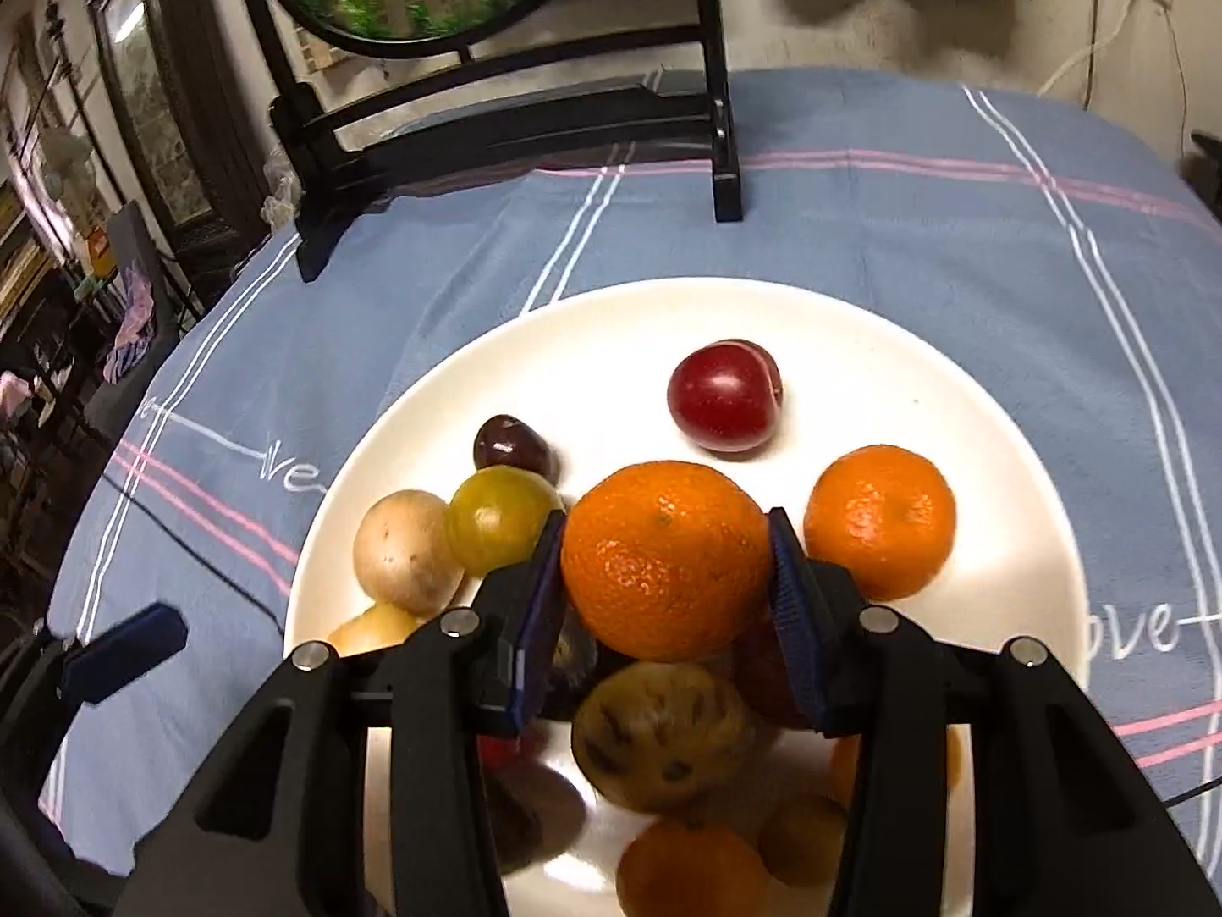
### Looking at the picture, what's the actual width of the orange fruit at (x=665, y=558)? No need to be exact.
4 cm

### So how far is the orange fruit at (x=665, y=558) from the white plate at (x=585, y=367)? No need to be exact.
12 cm

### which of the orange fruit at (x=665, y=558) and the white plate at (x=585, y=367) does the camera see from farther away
the white plate

